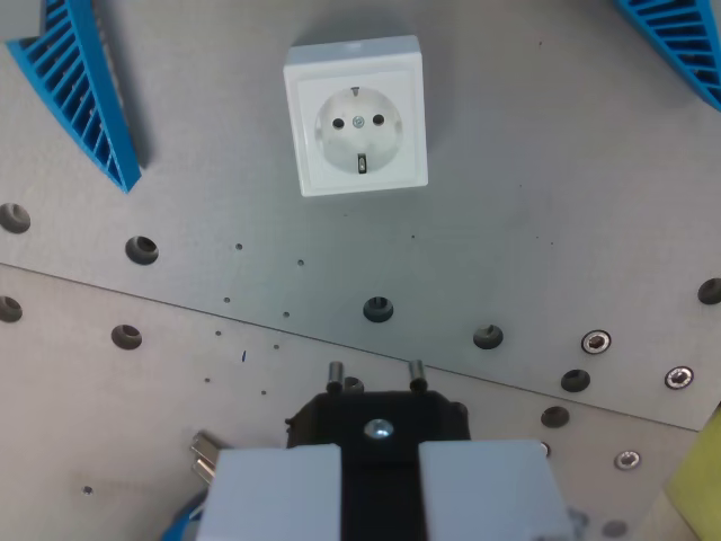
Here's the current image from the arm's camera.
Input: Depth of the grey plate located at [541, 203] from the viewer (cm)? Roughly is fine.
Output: Its depth is about 38 cm.
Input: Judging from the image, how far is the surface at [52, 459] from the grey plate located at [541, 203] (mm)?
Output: It comes to 360 mm.
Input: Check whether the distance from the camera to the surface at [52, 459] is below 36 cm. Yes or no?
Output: No
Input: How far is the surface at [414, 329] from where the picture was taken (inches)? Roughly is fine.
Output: Roughly 16 in.
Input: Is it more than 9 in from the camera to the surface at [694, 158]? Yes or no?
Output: Yes
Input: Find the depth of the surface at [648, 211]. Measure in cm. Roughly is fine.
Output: Around 38 cm.
